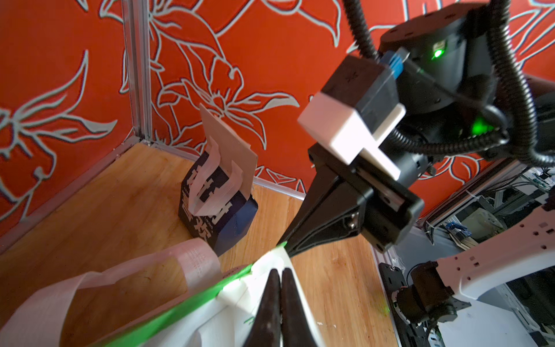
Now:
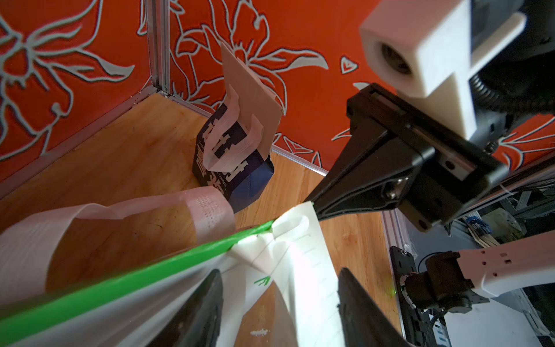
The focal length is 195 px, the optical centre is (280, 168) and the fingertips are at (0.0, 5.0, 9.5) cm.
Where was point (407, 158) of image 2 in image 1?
[353, 198]
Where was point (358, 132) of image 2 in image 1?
[318, 177]
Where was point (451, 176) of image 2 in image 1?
[390, 208]
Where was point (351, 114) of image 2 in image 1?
[313, 159]
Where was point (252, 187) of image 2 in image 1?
[238, 225]
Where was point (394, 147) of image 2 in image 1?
[344, 189]
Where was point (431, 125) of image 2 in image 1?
[370, 169]
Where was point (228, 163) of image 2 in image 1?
[213, 206]
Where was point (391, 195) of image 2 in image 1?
[351, 225]
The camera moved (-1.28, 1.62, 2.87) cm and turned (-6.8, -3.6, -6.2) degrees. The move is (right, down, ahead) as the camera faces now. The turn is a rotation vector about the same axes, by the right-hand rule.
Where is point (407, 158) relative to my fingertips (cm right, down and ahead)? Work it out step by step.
Match in image 1: (353, 198)
Lens distortion: small
With the camera's turn undone = (353, 198) rotated by (6.8, 3.6, 6.2) degrees = (364, 184)
Parallax in x = 364 - 407 = -43 px
Pixels from centre = 364 - 280 = 84 px
Depth = (focal length * move right - pixels from centre * move ahead) / parallax = (195 * (-1.28) - 84 * 2.87) / (-43) = (-249.6 - 241.08) / (-43) = -490.68 / (-43) = 11.4 cm
Right of the camera = (x - centre x) * depth / focal length = (407 - 280) * 11.4 / 195 = 7.4 cm
Down from the camera = (y - centre y) * depth / focal length = (158 - 168) * 11.4 / 195 = -0.6 cm
Offset = (right, down, depth) - fingertips = (7.4, -0.6, 11.4) - (0.0, 5.0, 9.5) = (7.4, -5.6, 1.9) cm
Between the fingers? no
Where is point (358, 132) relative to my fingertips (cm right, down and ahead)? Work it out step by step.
Match in image 1: (318, 177)
Lens distortion: small
With the camera's turn undone = (318, 177) rotated by (6.8, 3.6, 6.2) degrees = (331, 159)
Parallax in x = 331 - 358 = -27 px
Pixels from centre = 331 - 280 = 51 px
Depth = (focal length * move right - pixels from centre * move ahead) / parallax = (195 * (-1.28) - 51 * 2.87) / (-27) = (-249.6 - 146.37) / (-27) = -395.97 / (-27) = 14.7 cm
Right of the camera: about 5.8 cm
Down from the camera: about -2.5 cm
Offset = (right, down, depth) - fingertips = (5.8, -2.5, 14.7) - (0.0, 5.0, 9.5) = (5.8, -7.5, 5.2) cm
Between the fingers? no
